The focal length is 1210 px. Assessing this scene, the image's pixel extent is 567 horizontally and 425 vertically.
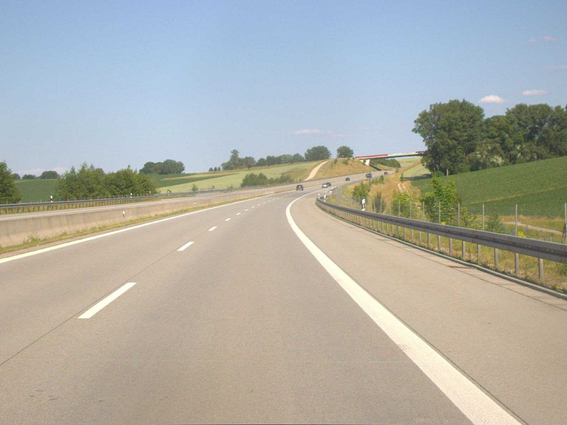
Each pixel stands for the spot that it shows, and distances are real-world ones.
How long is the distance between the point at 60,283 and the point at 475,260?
11.2 m

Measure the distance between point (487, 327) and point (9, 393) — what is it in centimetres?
656

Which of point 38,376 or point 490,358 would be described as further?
point 490,358

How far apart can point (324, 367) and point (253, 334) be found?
254 cm

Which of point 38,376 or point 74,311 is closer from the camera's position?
point 38,376

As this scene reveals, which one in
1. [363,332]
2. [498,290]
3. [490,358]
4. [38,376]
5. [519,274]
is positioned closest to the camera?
[38,376]

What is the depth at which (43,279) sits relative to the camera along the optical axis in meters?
21.1

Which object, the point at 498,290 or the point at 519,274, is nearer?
the point at 498,290

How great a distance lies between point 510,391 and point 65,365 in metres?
3.91

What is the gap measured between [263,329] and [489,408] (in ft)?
17.1

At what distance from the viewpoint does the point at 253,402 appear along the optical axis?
8.98 metres

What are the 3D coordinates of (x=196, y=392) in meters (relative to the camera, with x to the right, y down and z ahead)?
(-0.67, 1.38, 9.39)

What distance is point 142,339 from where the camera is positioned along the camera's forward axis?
12.7m

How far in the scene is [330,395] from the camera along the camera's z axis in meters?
9.32

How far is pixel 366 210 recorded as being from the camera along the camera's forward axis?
209 feet

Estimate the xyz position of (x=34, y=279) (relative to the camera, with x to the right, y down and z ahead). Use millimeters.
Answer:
(-4341, 1160, 21090)

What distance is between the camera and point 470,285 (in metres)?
20.4

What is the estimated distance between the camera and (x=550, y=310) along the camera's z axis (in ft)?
53.8

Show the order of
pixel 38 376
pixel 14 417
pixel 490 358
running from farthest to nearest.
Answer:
pixel 490 358 > pixel 38 376 > pixel 14 417

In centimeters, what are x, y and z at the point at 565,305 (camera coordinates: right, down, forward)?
(400, 131, 1727)

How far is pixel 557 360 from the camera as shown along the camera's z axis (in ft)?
37.5

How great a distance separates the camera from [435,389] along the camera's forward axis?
962 cm

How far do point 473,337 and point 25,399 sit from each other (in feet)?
18.9
